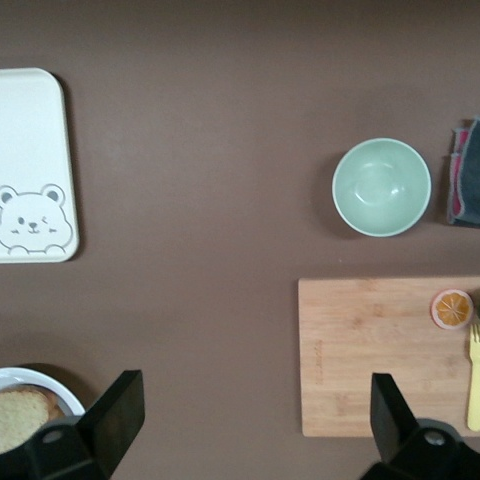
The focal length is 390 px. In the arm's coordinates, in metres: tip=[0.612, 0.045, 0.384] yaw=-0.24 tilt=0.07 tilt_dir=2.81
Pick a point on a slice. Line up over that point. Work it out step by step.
Slice: pixel (451, 307)
Going straight down, the gripper lands at: (295, 253)
Gap right in the picture ≈ 0.215 m
Gap up in the picture ≈ -0.073 m
Picture right, in the arm's axes = (cos(yaw), sin(yaw)) = (cos(-0.24), sin(-0.24)) = (0.971, -0.238)
Picture up, in the arm's axes = (-sin(yaw), cos(yaw)) = (0.238, 0.971)
Move = gap right * picture right + gap up * picture up = 0.215 * (0.971, -0.238) + (-0.073) * (0.238, 0.971) = (0.191, -0.122) m
Goal = tip + move = (0.612, 0.045) + (0.191, -0.122) = (0.803, -0.077) m
Length of the move = sqrt(0.191^2 + (-0.122)^2) = 0.227 m
Lined up before moving (within 0.02 m)? 0.227 >= 0.02, so no
